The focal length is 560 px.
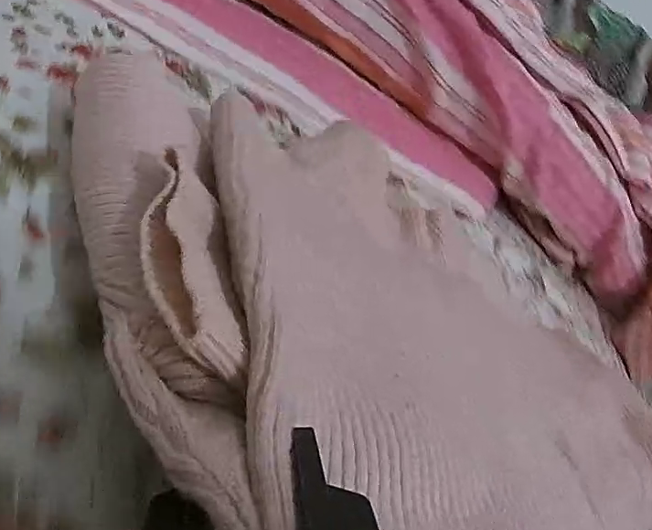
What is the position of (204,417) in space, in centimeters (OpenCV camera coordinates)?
(-2.3, 3.0, 10.5)

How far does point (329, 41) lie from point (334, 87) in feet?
0.145

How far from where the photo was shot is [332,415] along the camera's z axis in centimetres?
13.5

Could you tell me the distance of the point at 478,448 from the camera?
0.191 meters

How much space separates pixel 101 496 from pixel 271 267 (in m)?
0.071

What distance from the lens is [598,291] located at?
2.342 feet

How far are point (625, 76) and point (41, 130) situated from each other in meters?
0.708

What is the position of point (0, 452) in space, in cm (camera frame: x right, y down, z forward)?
(-7.2, 4.2, 10.5)

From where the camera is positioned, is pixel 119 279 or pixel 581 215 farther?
pixel 581 215

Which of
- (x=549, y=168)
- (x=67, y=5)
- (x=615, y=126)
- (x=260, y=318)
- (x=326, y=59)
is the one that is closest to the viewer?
(x=260, y=318)

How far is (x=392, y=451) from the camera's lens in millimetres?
150

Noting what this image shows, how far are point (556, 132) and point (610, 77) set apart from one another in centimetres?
21.9

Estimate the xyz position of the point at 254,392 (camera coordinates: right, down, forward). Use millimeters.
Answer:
(-14, 25, 109)

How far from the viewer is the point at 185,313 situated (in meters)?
0.117

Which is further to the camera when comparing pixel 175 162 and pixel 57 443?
pixel 175 162

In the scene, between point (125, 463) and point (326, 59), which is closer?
point (125, 463)

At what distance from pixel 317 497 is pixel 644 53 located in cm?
77.8

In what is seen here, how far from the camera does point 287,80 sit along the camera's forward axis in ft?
1.259

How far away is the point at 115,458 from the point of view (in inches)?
5.01

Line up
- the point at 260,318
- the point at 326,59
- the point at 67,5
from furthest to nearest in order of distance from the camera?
the point at 326,59 → the point at 67,5 → the point at 260,318

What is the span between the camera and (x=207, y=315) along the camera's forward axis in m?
0.117

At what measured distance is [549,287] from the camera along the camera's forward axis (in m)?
0.566

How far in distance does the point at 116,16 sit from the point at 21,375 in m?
0.253
